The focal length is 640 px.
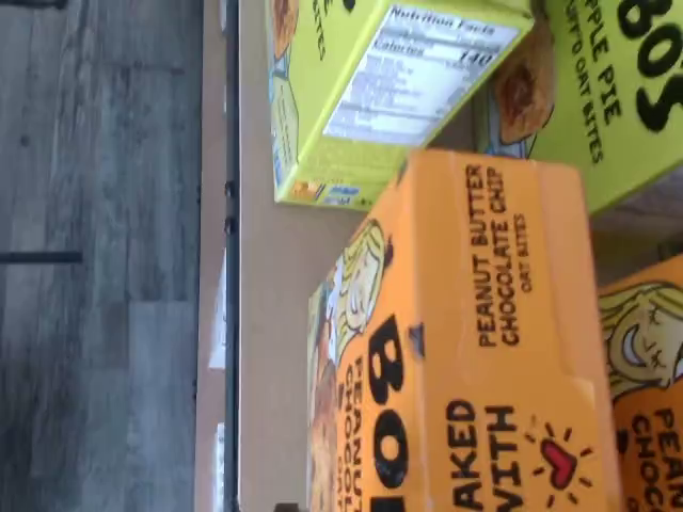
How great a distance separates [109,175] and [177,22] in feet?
1.053

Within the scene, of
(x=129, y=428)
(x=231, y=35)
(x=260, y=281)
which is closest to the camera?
(x=260, y=281)

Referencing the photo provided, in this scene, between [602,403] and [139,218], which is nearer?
[602,403]

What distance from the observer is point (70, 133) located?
1037 mm

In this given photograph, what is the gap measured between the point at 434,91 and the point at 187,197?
87.8 centimetres

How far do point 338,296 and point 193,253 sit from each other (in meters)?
0.831

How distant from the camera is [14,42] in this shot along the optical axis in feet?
3.503

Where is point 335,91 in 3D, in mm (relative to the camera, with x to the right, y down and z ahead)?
(-5, -61, 221)

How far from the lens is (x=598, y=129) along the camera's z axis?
9.78 inches

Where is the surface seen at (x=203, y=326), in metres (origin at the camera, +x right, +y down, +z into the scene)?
(-0.211, 0.085, 0.920)

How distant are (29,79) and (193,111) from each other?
26.2cm

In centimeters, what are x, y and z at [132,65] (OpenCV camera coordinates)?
(-37.0, -34.3, 110.1)

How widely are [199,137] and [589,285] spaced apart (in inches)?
39.50

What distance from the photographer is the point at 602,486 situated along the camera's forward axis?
0.145 metres

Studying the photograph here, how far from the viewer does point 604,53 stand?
0.247m

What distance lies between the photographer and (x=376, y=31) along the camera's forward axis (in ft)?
0.627

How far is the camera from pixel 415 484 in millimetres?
140

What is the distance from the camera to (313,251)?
0.308 metres

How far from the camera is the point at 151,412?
36.72 inches

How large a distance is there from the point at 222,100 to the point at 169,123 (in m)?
0.111

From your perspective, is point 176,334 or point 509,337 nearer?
point 509,337

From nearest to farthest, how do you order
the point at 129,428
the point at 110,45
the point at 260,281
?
the point at 260,281 → the point at 129,428 → the point at 110,45

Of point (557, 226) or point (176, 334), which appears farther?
point (176, 334)
